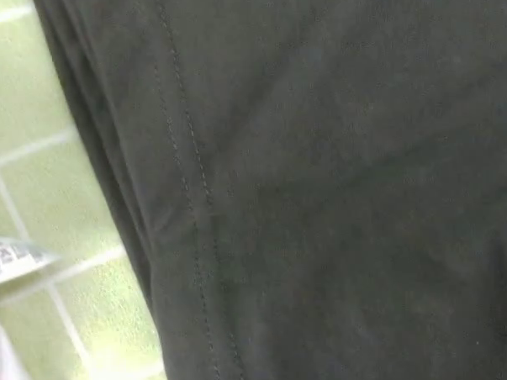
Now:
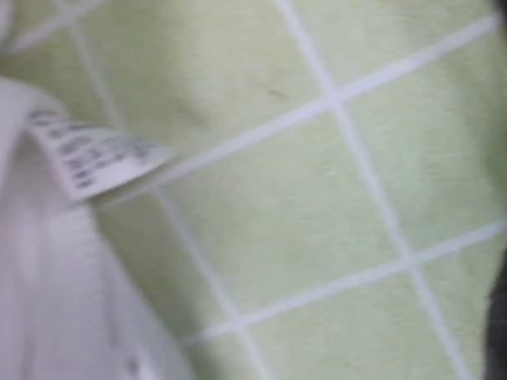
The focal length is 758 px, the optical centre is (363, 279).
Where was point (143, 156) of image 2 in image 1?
[39, 256]
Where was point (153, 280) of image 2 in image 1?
[36, 360]
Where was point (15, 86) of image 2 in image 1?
out of view
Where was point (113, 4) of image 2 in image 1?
[24, 160]
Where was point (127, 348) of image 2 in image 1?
out of view
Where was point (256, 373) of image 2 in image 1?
out of view
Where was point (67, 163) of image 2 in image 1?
out of view
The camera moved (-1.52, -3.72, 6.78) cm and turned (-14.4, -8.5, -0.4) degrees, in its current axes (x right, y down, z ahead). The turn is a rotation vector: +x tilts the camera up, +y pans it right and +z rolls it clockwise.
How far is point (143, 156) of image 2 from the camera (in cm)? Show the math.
Match in image 1: (39, 256)
Lens distortion: small
Without the rotation = (39, 256) rotated by (14.4, 8.5, 0.4) degrees = (156, 64)
Parallax in y = 64 - 156 = -92 px
Pixels from centre = 64 - 279 = -215 px
Depth = (focal length * move down - pixels from centre * move ahead) / parallax = (758 * (-3.72) - (-215) * 6.78) / (-92) = (-2819.76 - (-1457.7)) / (-92) = -1362.06 / (-92) = 14.8 cm
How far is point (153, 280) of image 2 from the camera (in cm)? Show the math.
Match in image 1: (36, 360)
Lens distortion: small
Without the rotation = (36, 360) rotated by (14.4, 8.5, 0.4) degrees = (162, 167)
Parallax in y = 167 - 280 = -113 px
Pixels from centre = 167 - 279 = -112 px
Depth = (focal length * move down - pixels from centre * move ahead) / parallax = (758 * (-3.72) - (-112) * 6.78) / (-113) = (-2819.76 - (-759.36)) / (-113) = -2060.4 / (-113) = 18.2 cm
